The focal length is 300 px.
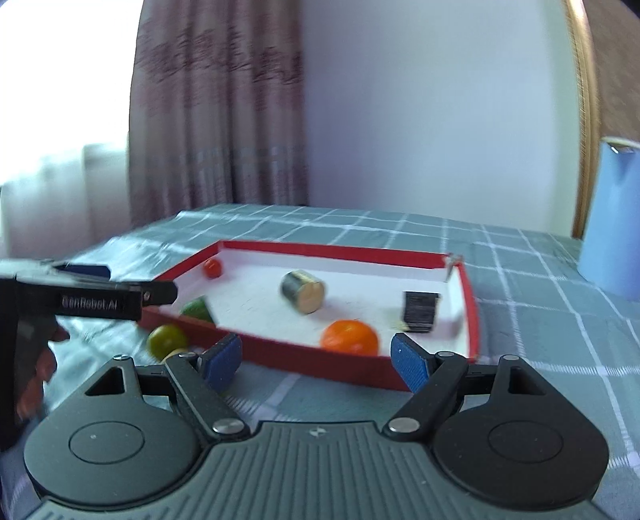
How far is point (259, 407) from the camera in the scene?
0.622 ft

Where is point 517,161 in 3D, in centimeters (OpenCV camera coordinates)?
(73.3, -39.1, 87.0)

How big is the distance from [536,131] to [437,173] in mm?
455

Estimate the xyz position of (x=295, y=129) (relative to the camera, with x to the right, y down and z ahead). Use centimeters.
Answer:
(-12.0, -71.0, 142.0)

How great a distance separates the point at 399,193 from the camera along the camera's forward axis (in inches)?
48.73

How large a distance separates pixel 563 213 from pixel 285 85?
136.5cm

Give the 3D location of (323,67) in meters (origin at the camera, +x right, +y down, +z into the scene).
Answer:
(0.022, -0.975, 1.228)

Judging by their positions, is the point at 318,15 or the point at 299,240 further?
the point at 318,15

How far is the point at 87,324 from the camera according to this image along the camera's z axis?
0.890 feet

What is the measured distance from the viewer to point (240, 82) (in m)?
1.04

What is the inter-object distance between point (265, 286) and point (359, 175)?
110.3 cm

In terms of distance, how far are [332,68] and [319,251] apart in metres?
1.24

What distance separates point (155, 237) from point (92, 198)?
22.56 inches

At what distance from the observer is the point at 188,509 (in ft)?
0.11

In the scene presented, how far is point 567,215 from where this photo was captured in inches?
31.14

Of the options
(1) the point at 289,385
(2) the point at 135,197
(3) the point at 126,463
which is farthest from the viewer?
(2) the point at 135,197

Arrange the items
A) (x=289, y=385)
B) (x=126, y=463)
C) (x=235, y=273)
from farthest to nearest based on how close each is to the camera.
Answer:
1. (x=235, y=273)
2. (x=289, y=385)
3. (x=126, y=463)

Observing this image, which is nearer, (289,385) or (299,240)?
(289,385)

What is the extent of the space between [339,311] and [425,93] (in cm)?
110.0

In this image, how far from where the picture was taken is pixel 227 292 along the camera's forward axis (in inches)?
13.60

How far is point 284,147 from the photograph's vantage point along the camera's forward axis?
1.41m

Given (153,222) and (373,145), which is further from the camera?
(373,145)

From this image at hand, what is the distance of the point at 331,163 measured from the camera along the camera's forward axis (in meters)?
1.41
